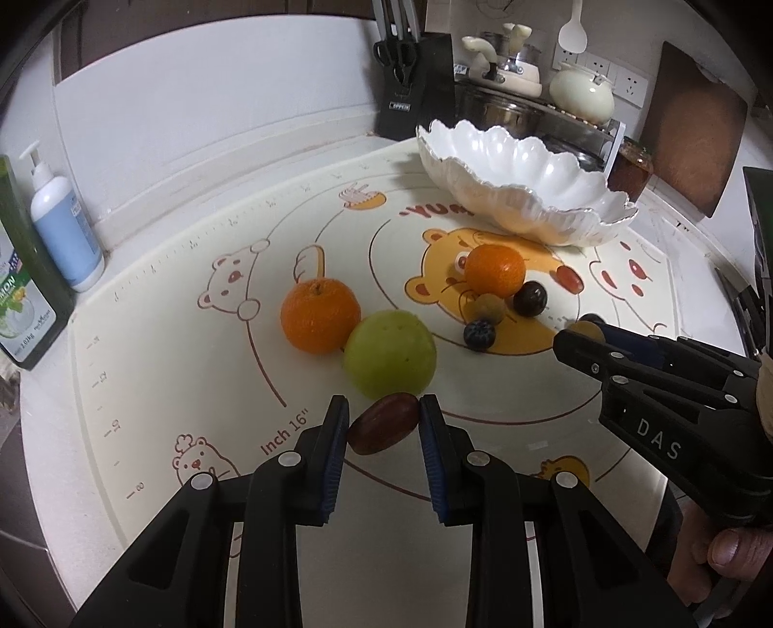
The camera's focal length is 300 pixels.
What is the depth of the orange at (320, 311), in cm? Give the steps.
Physical size ≈ 4.6 cm
Edge pixels: (297, 349), (339, 281)
Size in pixels = √((339 − 297)² + (349 − 281)²) = 80 px
Depth = focal length × physical size / size in pixels = 300 × 4.6 / 80 = 17.2 cm
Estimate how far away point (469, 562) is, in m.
0.108
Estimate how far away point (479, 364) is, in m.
0.182
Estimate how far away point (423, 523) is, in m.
0.122
